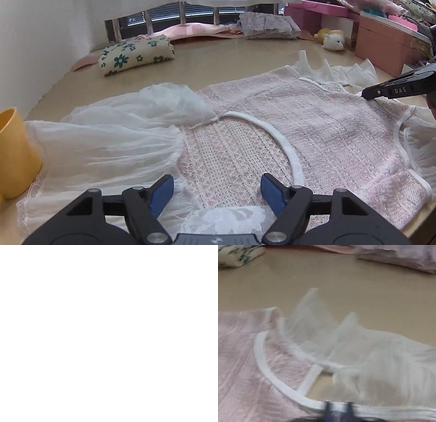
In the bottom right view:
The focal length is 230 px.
Operator: Depth of pixel (394, 417) from the viewer, in centimeters?
Robot: 14.0 centimeters
Operator: Find the depth of pixel (330, 392). Measure in centimeters.
Robot: 17.0 centimeters
Operator: Is it pixel (282, 380) or pixel (424, 255) that's closer to the camera?
Robot: pixel (282, 380)
